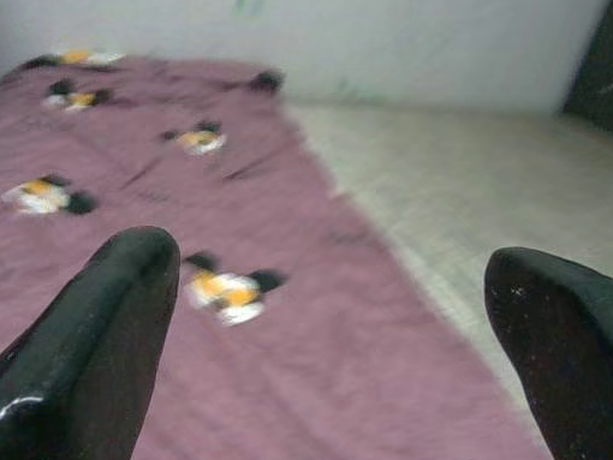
Input: Roughly how far is the point at [100, 111] from the point at [220, 196] in the actual scene? Reply in plain English.
Output: 0.380m
Input: Roughly how far is the point at [239, 401] from the point at [42, 281] in the actual scene? Reply in plain English.
Output: 0.290m
Input: Roughly how far is the point at [480, 209] from the point at [59, 113] in the actual scene? Reply in plain English.
Output: 0.858m
